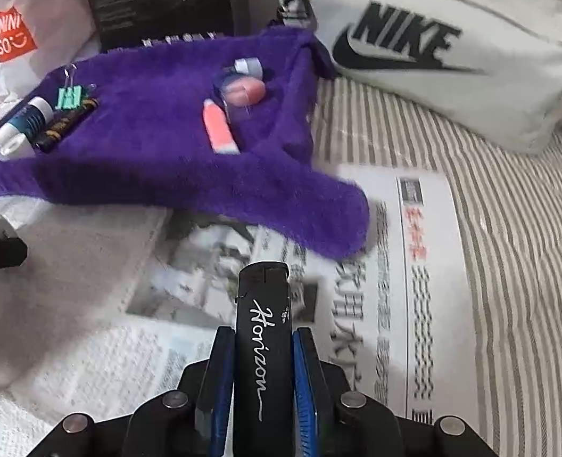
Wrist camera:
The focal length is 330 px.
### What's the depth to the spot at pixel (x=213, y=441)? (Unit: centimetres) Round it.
Around 6 cm.

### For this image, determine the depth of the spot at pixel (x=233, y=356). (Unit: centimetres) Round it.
I'd estimate 10 cm.

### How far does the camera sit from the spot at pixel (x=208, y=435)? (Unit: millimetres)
It's about 66 mm away.

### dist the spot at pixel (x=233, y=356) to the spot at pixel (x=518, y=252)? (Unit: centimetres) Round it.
18 cm or so.

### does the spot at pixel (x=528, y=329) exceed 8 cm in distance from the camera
yes

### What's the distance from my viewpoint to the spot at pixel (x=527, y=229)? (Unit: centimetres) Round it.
Depth: 18 cm.

